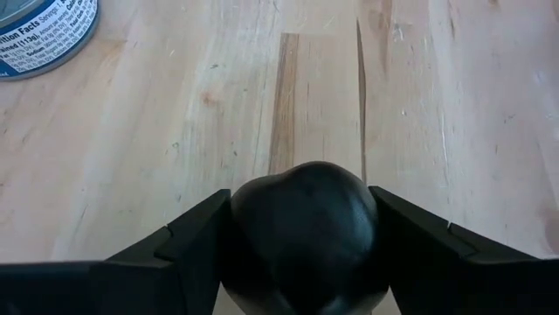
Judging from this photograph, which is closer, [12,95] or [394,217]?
[394,217]

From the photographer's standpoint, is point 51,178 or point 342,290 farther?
point 51,178

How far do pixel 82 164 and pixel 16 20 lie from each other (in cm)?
7.0

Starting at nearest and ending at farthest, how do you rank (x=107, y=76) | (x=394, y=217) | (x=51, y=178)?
(x=394, y=217) < (x=51, y=178) < (x=107, y=76)

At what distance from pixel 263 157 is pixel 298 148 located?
0.68 inches

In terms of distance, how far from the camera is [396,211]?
0.083 meters

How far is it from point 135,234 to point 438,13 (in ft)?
0.664

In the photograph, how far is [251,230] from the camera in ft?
0.252

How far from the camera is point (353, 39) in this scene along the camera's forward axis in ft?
0.527

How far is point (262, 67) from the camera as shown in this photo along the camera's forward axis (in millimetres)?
153

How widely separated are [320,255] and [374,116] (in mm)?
92

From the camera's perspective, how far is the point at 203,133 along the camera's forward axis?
0.138m

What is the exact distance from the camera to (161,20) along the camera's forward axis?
16.5 centimetres

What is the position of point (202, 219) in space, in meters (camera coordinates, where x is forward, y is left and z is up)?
(0.078, 0.021, -0.018)

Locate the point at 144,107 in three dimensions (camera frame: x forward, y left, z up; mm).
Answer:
(144, 68, 24)

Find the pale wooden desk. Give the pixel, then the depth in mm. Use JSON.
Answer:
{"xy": [175, 131], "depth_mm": 139}

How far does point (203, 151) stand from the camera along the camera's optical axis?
13.5 centimetres

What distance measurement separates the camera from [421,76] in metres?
0.152
